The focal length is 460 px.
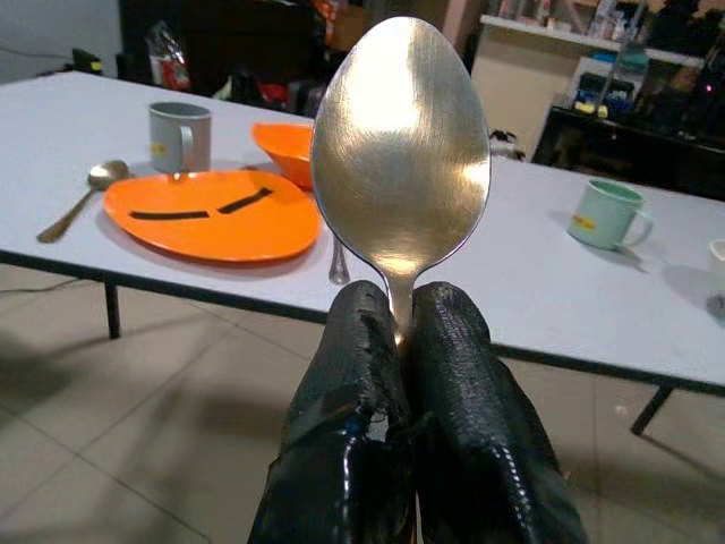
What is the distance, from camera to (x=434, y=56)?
0.117 m

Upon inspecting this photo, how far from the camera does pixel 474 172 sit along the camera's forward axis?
4.64 inches

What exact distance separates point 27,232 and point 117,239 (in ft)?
0.253

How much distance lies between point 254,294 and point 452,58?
0.318 meters

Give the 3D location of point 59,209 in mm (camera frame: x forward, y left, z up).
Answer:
(470, 310, 60)

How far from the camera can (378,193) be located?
0.376ft

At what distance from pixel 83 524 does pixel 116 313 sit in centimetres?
49.4

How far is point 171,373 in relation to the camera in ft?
3.560

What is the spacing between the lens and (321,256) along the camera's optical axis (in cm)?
47.4

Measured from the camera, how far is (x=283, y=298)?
1.326ft

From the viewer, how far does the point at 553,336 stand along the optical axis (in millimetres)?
422

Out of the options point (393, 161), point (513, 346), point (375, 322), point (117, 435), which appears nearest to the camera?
point (375, 322)

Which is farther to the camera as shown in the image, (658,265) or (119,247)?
(658,265)

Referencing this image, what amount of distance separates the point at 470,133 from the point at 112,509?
997 millimetres

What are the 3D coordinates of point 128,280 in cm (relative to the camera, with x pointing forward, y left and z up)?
(39.7, 20.1, -1.2)

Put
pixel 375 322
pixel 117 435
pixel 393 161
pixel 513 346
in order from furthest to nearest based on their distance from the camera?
pixel 117 435 > pixel 513 346 > pixel 393 161 > pixel 375 322

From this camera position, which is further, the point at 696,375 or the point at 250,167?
the point at 250,167

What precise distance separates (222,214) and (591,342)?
1.321 ft

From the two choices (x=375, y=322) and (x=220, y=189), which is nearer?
(x=375, y=322)

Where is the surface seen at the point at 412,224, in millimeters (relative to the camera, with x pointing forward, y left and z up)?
(115, -13, 11)

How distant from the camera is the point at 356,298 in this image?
0.301 feet

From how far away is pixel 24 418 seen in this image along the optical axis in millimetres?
941

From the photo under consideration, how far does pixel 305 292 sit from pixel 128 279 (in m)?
0.153
